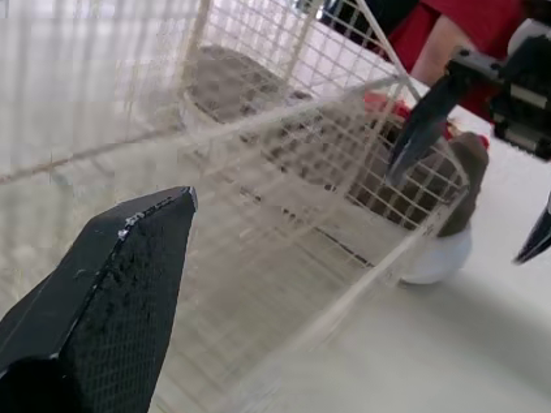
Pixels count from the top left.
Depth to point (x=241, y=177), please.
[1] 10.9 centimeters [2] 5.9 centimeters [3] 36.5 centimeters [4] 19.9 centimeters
[3] 36.5 centimeters
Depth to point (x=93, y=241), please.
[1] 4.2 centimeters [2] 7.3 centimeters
[2] 7.3 centimeters
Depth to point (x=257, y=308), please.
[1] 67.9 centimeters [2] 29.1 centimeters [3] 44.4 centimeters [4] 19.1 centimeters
[2] 29.1 centimeters
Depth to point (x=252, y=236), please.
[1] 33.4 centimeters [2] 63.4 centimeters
[1] 33.4 centimeters
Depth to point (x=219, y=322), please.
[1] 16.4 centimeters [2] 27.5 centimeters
[2] 27.5 centimeters
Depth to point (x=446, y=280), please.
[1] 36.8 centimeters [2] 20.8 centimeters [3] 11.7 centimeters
[1] 36.8 centimeters
